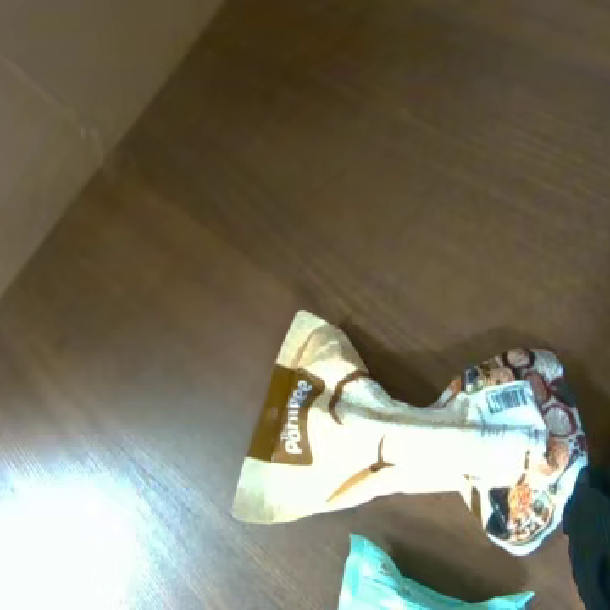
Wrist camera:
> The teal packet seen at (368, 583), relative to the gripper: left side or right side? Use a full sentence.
The teal packet seen at (368, 583) lies to the gripper's right.
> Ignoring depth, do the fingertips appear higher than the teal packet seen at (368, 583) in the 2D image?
Yes.
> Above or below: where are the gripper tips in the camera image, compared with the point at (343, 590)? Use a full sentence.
In the camera image, the gripper tips are above the point at (343, 590).
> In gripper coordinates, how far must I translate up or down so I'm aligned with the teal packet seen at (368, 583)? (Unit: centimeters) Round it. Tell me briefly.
The gripper should go 23 centimeters down.
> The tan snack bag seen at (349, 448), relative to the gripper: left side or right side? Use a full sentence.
The tan snack bag seen at (349, 448) lies to the gripper's right.
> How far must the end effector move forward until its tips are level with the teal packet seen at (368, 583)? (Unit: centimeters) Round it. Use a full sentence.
Along where the gripper points, the separation between its tips and the teal packet seen at (368, 583) is 16 centimeters.
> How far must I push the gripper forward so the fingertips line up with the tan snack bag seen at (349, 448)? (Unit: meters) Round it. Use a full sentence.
In the pointing direction, the distance still to close between the jaws and the tan snack bag seen at (349, 448) is 0.21 meters.
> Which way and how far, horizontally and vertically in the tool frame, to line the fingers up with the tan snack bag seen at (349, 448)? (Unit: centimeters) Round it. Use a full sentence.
It's 3 centimeters to the right and 17 centimeters down in the gripper's frame.
